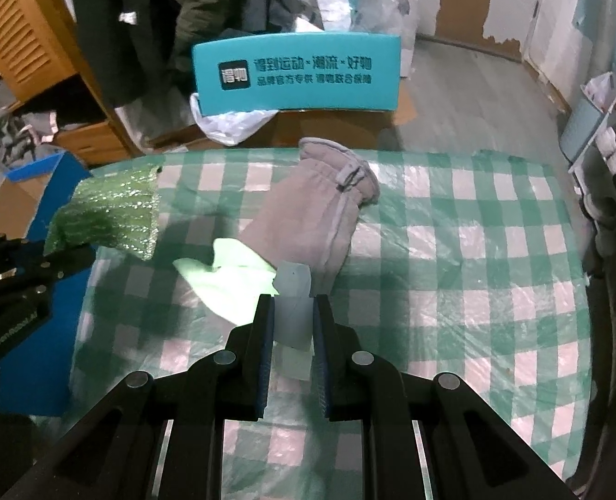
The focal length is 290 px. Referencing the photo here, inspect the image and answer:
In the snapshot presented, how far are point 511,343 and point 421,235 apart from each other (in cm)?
15.3

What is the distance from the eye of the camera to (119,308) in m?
0.259

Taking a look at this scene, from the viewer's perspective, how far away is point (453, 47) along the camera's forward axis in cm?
107.3

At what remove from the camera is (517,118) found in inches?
33.15

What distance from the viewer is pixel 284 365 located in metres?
0.131

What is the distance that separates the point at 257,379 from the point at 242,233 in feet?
0.644

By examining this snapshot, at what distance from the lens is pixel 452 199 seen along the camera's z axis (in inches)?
11.27

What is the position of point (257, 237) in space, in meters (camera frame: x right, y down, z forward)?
(-0.044, -0.011, 0.247)

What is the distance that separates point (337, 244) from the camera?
0.255 metres

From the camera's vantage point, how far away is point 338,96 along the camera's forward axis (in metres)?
0.417

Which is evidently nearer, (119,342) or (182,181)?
(119,342)

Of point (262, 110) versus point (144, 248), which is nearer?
point (144, 248)

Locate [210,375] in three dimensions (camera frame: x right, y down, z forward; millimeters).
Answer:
(-26, 35, 70)

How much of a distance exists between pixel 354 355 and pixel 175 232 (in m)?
0.276

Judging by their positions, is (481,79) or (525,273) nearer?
(525,273)

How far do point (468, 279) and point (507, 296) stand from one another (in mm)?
51

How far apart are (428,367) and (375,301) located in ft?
0.276

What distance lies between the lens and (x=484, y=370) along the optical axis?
0.722 ft

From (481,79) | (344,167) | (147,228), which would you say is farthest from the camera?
(481,79)

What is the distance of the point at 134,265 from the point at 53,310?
0.383ft

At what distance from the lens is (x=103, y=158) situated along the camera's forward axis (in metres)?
0.787

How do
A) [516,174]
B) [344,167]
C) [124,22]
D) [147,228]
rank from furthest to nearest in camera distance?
[124,22] > [516,174] > [344,167] > [147,228]

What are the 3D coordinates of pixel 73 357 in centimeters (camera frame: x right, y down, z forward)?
(-27.4, 13.4, 23.4)
